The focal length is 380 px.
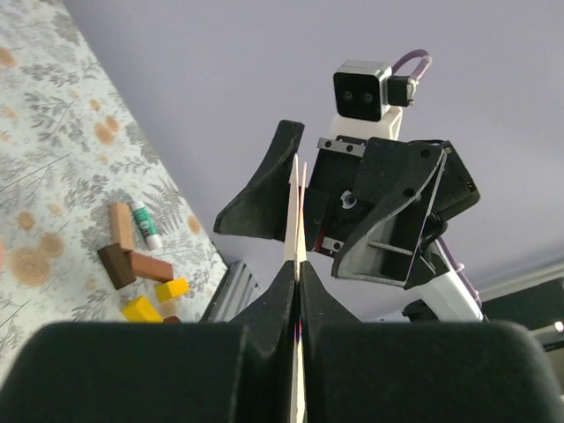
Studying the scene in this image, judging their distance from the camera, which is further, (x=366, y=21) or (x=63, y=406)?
(x=366, y=21)

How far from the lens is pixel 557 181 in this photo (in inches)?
30.07

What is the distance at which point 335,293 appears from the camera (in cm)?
92.3

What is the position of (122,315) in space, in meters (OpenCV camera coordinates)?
(-0.213, 0.139, 0.518)

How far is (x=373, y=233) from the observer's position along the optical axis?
0.756 ft

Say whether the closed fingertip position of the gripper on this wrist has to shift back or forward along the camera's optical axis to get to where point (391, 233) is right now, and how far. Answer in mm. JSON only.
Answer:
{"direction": "forward", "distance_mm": 108}

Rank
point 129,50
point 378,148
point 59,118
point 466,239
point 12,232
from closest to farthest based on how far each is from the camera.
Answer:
point 378,148
point 12,232
point 59,118
point 129,50
point 466,239

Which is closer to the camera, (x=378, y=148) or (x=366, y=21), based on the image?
(x=378, y=148)

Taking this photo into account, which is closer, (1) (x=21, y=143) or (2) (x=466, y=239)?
(1) (x=21, y=143)

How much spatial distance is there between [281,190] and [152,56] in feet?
1.95

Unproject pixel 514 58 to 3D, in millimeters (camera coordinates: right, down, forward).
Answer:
(436, -287, 682)

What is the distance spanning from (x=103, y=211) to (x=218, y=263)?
0.30 m

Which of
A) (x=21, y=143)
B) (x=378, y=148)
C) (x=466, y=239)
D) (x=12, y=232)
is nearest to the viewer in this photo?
(x=378, y=148)

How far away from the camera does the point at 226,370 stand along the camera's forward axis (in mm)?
34

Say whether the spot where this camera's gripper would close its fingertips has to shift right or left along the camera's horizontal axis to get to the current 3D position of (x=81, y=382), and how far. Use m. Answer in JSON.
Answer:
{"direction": "left", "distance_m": 0.024}

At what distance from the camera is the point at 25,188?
0.47 metres

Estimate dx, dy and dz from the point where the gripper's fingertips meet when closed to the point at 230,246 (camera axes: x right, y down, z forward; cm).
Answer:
(-12.6, 6.2, 75.2)

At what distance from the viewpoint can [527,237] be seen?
2.689 ft

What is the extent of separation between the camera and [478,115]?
729 millimetres

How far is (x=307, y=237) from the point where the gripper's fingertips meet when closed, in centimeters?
15.6

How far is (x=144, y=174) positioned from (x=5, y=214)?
284 mm

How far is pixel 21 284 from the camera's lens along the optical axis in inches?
16.19

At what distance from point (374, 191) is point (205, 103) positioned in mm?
588

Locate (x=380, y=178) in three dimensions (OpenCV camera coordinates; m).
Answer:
(0.074, -0.025, 0.282)

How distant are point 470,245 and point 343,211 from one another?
2.167 feet

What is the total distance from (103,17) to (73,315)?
57.7 centimetres

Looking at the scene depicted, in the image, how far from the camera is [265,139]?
2.632ft
